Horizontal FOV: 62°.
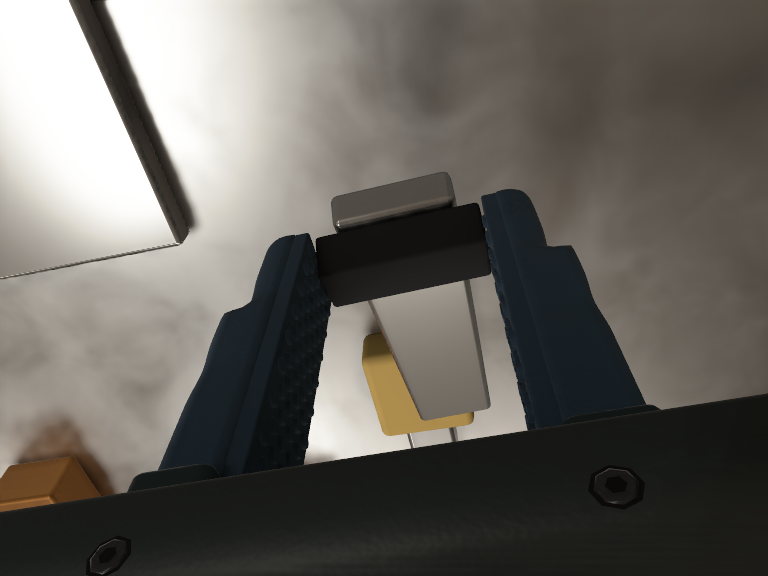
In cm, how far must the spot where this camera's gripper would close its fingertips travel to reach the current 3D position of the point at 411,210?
1.0

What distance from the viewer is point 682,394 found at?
1.262 feet

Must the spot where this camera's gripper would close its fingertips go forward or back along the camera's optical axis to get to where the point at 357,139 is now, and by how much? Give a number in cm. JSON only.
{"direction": "forward", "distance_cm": 15.2}

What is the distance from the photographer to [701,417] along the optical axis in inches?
2.40

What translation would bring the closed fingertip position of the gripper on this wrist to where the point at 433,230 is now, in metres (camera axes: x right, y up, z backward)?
(0.007, 0.004, 0.006)

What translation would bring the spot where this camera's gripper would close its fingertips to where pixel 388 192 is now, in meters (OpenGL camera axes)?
(-0.003, 0.014, 0.000)

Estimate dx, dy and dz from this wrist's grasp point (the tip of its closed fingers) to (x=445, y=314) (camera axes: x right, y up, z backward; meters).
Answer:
(0.014, -0.017, -0.040)

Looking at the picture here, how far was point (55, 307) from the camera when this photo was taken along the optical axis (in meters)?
0.362

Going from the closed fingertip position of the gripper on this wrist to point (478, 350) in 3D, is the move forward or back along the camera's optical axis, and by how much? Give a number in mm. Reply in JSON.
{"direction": "forward", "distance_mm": 64}

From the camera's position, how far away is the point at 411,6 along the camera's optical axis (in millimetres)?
273

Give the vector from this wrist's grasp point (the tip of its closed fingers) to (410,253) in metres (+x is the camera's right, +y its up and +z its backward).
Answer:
(0.002, -0.001, 0.008)

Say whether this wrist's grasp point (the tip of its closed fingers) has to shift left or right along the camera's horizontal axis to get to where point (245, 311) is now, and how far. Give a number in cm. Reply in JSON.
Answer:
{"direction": "left", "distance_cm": 3.2}

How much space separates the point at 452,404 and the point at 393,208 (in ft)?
0.413

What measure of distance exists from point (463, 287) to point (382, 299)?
2.3 cm

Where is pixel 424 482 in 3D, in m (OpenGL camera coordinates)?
(0.004, -0.019, -0.063)

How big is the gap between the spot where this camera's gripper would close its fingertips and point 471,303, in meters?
0.045

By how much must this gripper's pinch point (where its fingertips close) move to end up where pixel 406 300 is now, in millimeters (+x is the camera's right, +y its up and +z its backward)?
(2, -13, -30)

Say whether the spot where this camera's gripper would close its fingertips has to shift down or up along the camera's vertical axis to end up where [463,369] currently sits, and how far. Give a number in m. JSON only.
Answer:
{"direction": "down", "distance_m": 0.038}

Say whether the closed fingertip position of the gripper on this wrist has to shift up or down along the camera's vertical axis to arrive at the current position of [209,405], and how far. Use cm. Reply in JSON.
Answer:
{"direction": "down", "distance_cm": 2.8}
